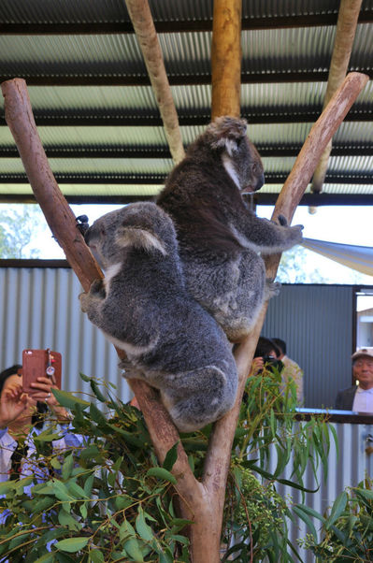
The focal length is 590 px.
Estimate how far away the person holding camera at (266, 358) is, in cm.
408.2
